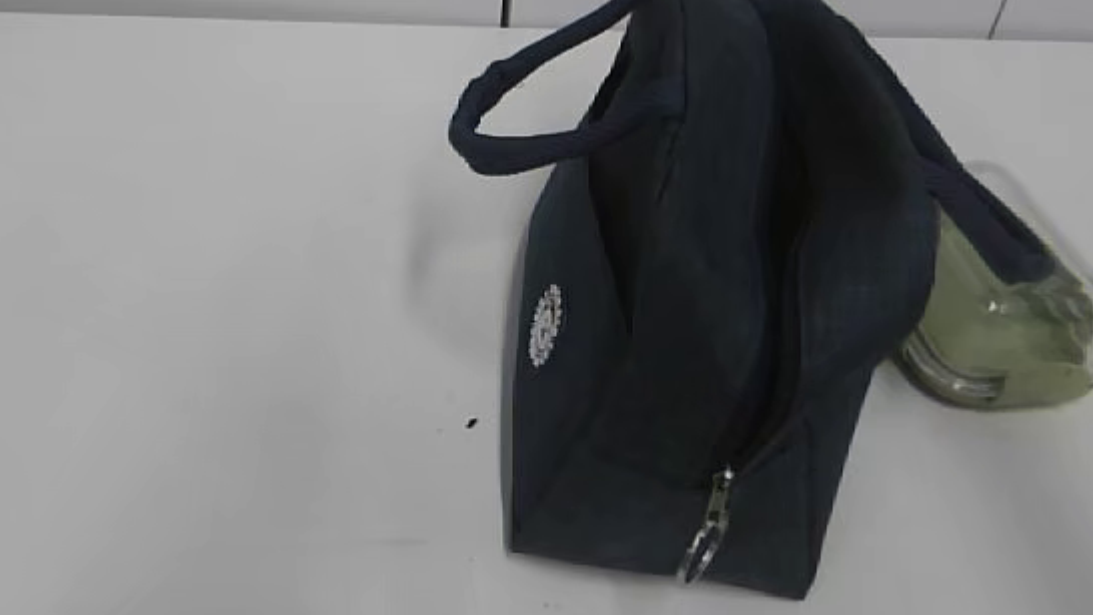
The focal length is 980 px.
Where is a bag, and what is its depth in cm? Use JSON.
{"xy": [737, 221], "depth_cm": 32.6}
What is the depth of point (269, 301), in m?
0.51
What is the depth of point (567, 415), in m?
0.38
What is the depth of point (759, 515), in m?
0.37
